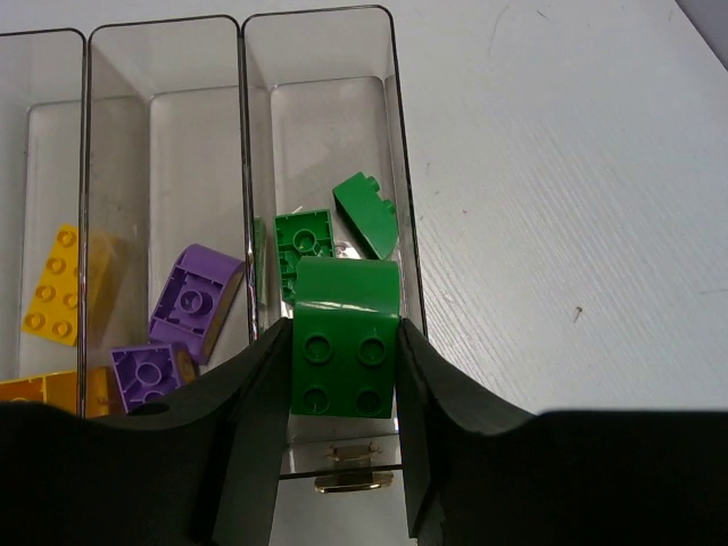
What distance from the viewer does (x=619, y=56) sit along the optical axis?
0.937 feet

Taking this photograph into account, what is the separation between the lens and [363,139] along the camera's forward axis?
0.28m

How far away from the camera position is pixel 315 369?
13.6 cm

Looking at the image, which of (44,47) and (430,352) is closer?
(430,352)

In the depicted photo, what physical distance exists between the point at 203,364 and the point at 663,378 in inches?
10.39

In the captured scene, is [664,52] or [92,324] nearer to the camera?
[92,324]

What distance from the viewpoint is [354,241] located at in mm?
261

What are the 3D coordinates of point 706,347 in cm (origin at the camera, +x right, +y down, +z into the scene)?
(20.0, 3.9, 25.6)

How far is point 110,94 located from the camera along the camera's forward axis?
24.2 cm

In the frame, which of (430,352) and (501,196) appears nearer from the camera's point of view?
(430,352)

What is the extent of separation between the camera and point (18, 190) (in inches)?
10.91

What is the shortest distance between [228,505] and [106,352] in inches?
7.12

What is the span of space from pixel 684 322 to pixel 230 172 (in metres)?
0.29

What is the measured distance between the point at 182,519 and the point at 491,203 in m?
0.25

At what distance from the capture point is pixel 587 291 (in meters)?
0.26

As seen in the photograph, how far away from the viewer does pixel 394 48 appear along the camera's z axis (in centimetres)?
22.1

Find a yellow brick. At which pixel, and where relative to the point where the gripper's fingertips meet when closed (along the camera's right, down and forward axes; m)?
[51, 298], offset (-0.166, -0.006, 0.094)

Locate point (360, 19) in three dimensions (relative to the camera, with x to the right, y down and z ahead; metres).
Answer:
(-0.002, -0.137, 0.233)

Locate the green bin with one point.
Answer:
(393, 137)
